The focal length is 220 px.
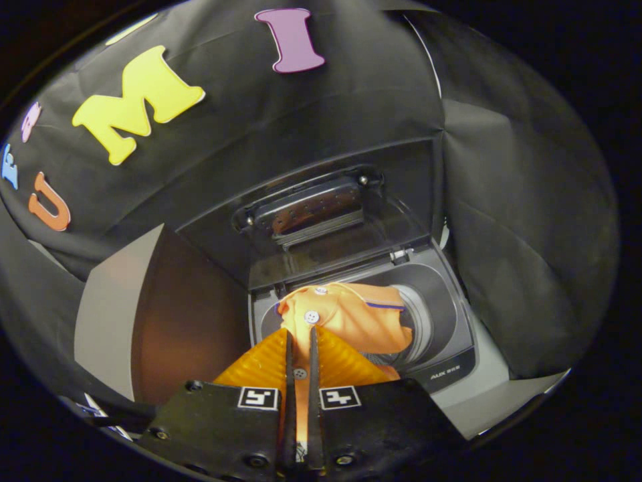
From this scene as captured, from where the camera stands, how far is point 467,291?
0.684 metres

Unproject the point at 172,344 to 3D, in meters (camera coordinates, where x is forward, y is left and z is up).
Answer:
(0.196, 0.189, -0.155)

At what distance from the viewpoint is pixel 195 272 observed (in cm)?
31.2

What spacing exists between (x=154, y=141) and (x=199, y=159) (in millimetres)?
161

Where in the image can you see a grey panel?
(108,321)

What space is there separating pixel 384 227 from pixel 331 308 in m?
0.199

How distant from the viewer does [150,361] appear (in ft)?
0.484

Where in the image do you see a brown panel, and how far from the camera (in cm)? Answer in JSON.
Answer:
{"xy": [184, 314], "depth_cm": 24.8}

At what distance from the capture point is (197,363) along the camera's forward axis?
21.7 cm

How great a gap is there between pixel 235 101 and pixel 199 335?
0.588 m

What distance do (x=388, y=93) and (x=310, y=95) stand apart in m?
0.221

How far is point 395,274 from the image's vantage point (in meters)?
0.348

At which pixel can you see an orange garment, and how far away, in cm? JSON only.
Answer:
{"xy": [352, 318], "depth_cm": 15.3}

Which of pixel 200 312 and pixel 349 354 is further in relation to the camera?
pixel 200 312

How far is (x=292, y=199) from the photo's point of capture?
0.253 meters

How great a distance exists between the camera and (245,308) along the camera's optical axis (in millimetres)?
401

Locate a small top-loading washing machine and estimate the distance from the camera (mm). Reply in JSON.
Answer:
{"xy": [445, 335], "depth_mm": 253}

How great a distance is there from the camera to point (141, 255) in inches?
9.34

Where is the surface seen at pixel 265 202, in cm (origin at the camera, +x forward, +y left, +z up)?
(25.3, 6.6, 5.4)

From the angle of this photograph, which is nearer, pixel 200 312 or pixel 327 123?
pixel 200 312

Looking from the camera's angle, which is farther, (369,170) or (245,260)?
(245,260)
